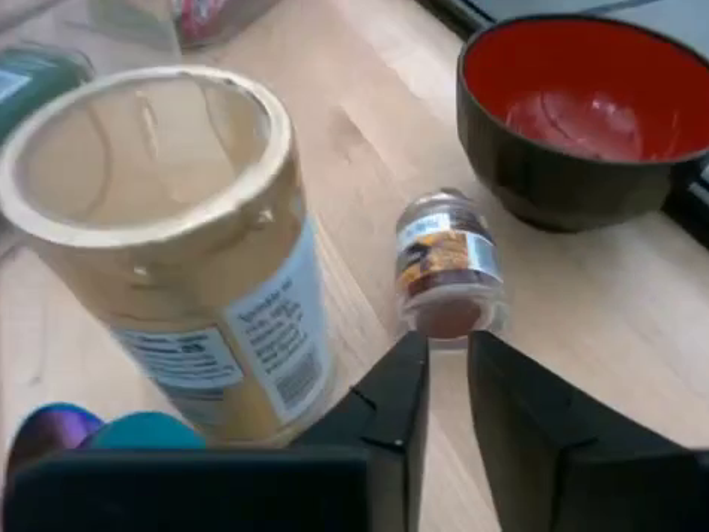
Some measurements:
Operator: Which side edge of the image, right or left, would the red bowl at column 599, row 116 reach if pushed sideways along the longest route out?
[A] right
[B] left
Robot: B
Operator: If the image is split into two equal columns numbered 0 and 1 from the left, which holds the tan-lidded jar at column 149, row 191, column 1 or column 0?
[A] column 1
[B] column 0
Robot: B
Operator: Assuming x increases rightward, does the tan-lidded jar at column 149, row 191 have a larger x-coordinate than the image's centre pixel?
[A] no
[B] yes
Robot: A
